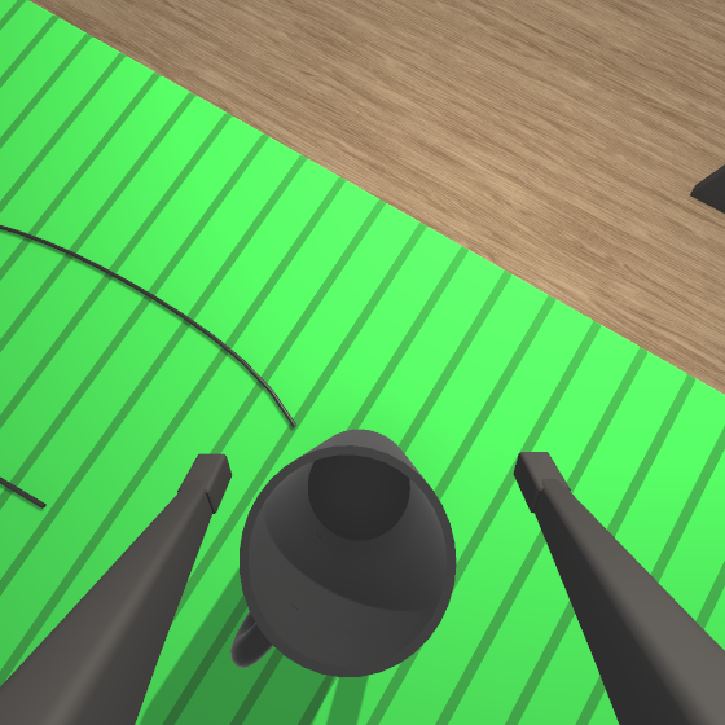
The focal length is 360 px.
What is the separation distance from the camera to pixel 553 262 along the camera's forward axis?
116.0 cm

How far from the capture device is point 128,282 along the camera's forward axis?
0.794ft

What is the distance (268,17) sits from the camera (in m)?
1.31

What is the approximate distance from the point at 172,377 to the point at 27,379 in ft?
0.32

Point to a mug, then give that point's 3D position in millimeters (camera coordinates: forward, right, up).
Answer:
[345,559], at (185, -9, -103)

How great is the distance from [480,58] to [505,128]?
28.7cm

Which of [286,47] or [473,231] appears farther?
[286,47]

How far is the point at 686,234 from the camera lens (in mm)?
1161

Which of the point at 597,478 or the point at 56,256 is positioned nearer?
the point at 597,478

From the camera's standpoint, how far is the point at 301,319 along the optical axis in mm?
239

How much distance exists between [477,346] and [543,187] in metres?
1.24

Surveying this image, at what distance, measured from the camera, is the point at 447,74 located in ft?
4.15

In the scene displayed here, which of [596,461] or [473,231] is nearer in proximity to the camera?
[596,461]

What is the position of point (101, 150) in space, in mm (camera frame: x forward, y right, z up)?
(260, -190, 154)

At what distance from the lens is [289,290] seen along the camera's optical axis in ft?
0.79

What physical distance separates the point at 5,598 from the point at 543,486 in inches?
12.42

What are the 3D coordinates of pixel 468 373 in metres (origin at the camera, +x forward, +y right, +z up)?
(0.231, 0.068, -0.007)

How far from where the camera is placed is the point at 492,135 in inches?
48.32
